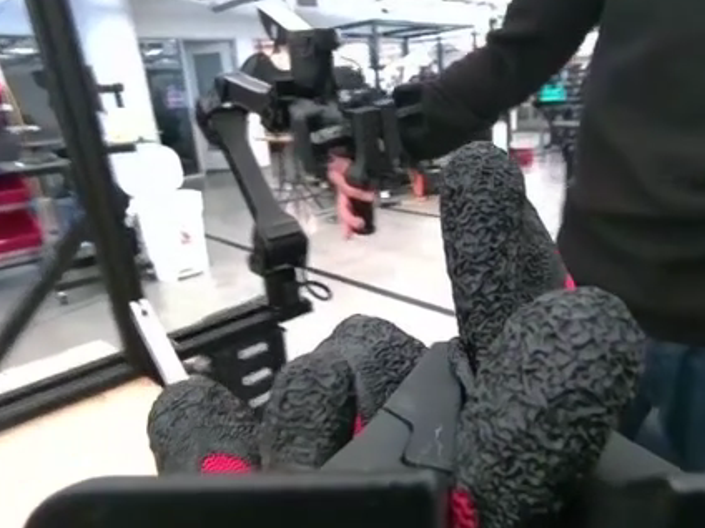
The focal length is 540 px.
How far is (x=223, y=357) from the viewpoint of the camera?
0.85 m

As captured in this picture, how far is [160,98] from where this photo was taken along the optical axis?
5.17 metres

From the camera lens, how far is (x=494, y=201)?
0.304ft

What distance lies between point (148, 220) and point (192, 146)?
1.67 m

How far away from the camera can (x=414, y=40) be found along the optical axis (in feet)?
17.68

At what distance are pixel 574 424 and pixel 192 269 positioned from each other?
169.06 inches

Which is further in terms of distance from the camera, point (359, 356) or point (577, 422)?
point (359, 356)

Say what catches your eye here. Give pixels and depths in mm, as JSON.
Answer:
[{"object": "glove", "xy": [497, 357], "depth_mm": 65}]

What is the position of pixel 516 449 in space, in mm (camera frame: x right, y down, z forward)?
(19, 21, 60)

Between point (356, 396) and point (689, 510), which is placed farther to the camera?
point (356, 396)

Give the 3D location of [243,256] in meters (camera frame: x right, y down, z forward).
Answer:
(-0.871, -0.057, 4.548)

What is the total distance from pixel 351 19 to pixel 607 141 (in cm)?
531.6

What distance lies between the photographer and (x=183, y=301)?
12.042ft

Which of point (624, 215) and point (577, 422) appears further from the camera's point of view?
point (624, 215)

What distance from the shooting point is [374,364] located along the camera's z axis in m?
0.11

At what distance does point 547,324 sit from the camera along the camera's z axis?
6.1 cm

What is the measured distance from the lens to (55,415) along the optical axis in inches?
27.89

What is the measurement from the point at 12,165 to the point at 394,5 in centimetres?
362.9
